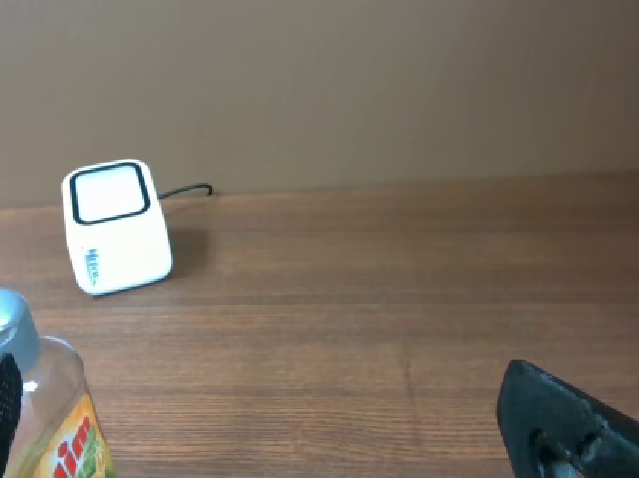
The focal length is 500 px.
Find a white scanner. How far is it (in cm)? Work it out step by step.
Pixel: (116, 232)
Edge pixels: (66, 236), (162, 214)
Size in pixels = √((162 - 66)² + (236 - 214)²) = 98 px
Actual size ≈ 8.7 cm
Distance = focal length × actual size / size in pixels = 500 × 8.7 / 98 = 44.4 cm
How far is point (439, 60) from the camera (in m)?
0.541
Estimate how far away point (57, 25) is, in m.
0.558
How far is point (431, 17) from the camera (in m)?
0.522
